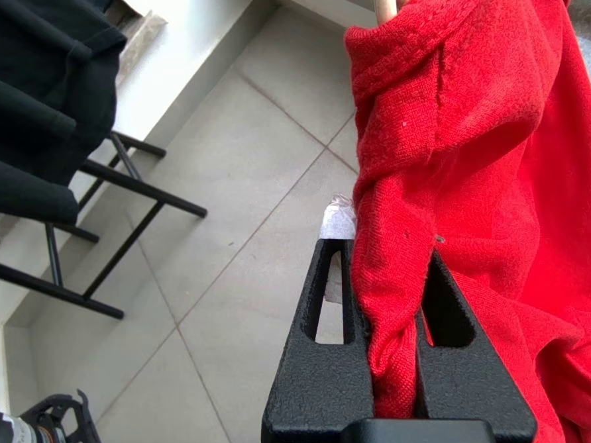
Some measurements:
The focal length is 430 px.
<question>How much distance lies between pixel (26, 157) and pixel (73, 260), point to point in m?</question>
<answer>approx 1.17 meters</answer>
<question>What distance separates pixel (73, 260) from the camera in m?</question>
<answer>About 1.63 meters.</answer>
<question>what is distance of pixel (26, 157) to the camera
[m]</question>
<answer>Pixel (26, 157) sits about 0.57 meters away.</answer>
